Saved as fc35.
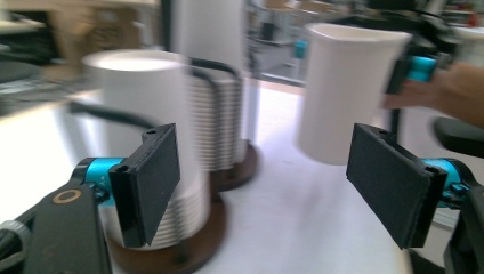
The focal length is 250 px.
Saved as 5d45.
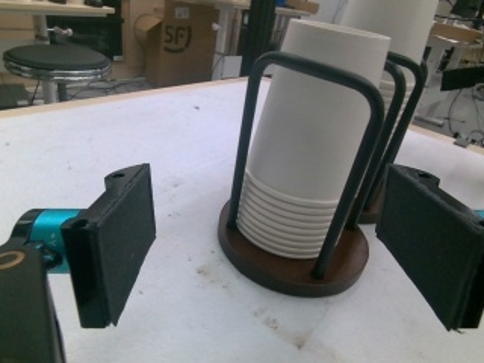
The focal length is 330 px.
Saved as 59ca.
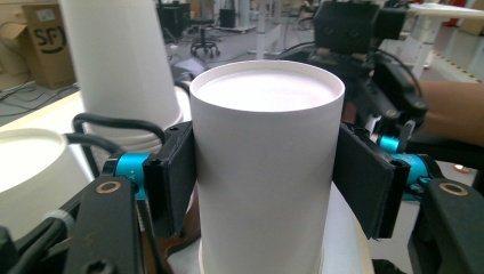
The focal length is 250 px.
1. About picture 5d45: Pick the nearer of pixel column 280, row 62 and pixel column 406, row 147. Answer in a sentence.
Pixel column 280, row 62 is in front.
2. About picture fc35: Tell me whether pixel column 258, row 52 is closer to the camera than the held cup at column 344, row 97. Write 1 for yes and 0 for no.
0
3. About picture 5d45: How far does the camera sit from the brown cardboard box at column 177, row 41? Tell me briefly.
Depth: 96.5 in.
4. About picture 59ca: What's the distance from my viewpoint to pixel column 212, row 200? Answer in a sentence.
Its depth is about 3.5 in.
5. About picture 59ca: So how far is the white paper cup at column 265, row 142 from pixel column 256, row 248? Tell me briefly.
About 1.6 in apart.
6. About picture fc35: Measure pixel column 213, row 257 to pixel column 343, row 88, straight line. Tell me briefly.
Estimated: 6.3 in.
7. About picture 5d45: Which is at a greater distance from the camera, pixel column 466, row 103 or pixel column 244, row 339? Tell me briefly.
Pixel column 466, row 103, I'd say.
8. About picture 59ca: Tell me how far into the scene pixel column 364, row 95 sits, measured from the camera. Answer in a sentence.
Pixel column 364, row 95 sits about 6.8 in away.
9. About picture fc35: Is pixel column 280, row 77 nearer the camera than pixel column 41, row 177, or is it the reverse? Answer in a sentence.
It's pixel column 41, row 177.
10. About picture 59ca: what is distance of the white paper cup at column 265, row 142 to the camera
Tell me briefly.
Depth: 2.8 in.
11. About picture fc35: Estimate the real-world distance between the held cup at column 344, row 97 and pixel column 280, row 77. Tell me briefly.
Estimated: 105.8 in.
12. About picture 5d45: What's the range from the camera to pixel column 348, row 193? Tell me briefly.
6.4 in, roughly.
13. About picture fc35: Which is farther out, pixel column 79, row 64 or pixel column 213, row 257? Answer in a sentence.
I'd go with pixel column 79, row 64.
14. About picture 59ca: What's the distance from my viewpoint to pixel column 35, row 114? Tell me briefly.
17.2 in.
